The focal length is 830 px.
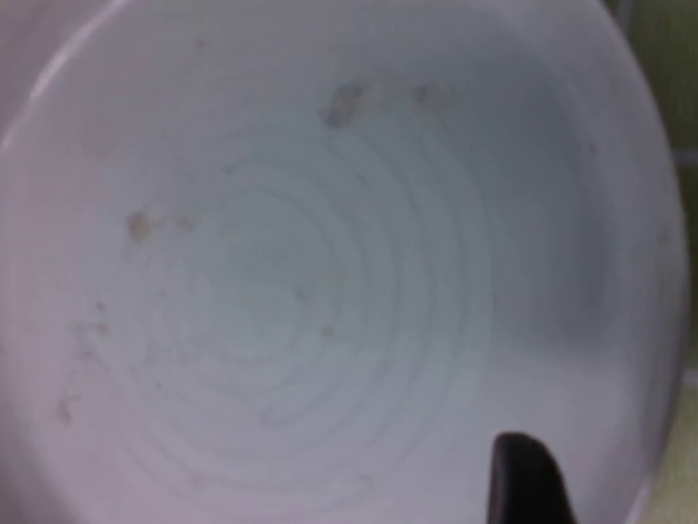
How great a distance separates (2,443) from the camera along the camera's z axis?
22.3cm

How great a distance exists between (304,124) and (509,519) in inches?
4.85

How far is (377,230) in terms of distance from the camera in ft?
0.618

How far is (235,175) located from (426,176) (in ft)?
0.157

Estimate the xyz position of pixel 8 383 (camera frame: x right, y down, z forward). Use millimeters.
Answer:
(-92, 33, 226)

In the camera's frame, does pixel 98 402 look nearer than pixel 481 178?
No

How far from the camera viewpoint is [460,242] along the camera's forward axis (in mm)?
181

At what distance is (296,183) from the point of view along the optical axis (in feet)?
0.642

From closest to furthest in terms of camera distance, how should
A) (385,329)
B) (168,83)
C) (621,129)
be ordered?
(621,129) < (385,329) < (168,83)

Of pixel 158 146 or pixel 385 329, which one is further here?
pixel 158 146

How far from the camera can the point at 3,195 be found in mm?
229

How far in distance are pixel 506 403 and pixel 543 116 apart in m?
0.061

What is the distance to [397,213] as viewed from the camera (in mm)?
187

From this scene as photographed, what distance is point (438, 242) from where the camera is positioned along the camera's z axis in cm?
18.3

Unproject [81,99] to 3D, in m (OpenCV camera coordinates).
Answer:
(-0.070, -0.042, 0.219)

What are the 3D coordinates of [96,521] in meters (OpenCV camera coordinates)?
(-0.065, 0.067, 0.215)

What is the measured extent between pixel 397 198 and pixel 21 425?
121mm

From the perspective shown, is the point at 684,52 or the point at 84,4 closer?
the point at 684,52

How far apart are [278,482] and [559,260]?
0.083 meters

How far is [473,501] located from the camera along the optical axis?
179 millimetres

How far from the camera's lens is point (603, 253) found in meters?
0.169

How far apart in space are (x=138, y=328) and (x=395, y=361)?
6.9cm

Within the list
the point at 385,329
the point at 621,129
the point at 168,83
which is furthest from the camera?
the point at 168,83
